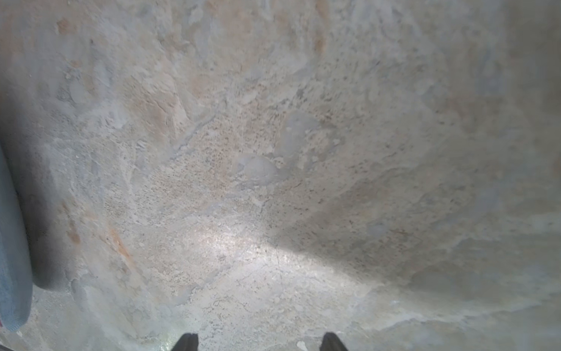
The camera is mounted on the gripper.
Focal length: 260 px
How far is the surface at x=234, y=42 away from the surface at x=32, y=314, in cm? Reply in plain English.
Looks like 28.0 cm.
The surface at x=284, y=199 or the surface at x=32, y=314, farther from camera? Reply in plain English.
The surface at x=32, y=314.
Let me know the depth of the surface at x=90, y=5. Report lengths in cm. Reply in plain English.
It's about 13.4 cm away.
Roughly how far is the surface at x=83, y=106 from the surface at x=261, y=108 in the actual scene, in cm? Reply in plain English.
Straight line: 11.3 cm.
Depth reading at the surface at x=234, y=42, in cm? Reply in plain English.
Depth: 11.7 cm.
how far is the surface at x=284, y=199 from the surface at x=90, y=5 in real life
Report lengths in cm. Reply in plain English.
Around 14.1 cm.
Please tell me the depth of the surface at x=261, y=108 as seen from the camera. Report lengths in cm. Reply in plain English.
It's 12.0 cm away.
Camera distance of the surface at x=74, y=337, in cm? Reply in plain English.
Roughly 19.4 cm.
